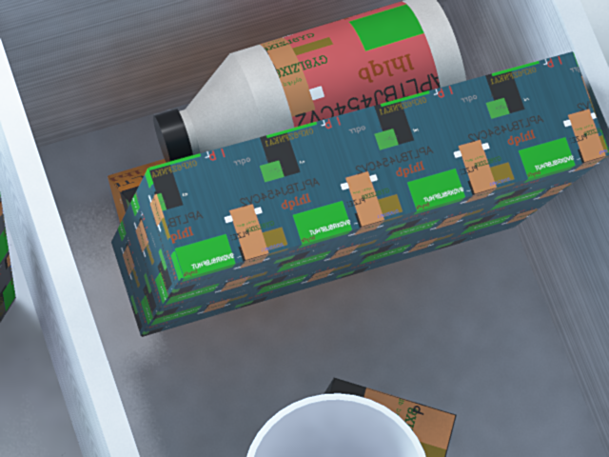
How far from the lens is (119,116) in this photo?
4.156ft

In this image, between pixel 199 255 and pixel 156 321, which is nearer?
pixel 199 255

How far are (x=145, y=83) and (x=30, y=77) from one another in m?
0.086

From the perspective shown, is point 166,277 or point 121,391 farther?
point 121,391

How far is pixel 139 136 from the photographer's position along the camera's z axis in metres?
1.276

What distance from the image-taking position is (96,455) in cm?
109.0

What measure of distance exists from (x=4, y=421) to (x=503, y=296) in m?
0.302

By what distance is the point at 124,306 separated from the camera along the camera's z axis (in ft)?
4.069

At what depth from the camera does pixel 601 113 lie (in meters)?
1.069

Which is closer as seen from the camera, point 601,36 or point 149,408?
point 149,408

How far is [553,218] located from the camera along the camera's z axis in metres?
1.198

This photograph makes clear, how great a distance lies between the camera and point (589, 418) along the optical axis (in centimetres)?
124.1

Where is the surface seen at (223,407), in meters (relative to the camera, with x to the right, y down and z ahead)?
(-0.047, 0.103, 1.225)

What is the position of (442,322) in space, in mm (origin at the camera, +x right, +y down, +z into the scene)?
(81, 55, 1253)

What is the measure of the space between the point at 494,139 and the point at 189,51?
0.245 meters

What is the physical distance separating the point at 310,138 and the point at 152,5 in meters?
0.165

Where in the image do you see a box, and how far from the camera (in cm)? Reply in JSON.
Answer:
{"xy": [353, 192], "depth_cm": 101.4}

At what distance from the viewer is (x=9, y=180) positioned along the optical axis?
110.7 cm
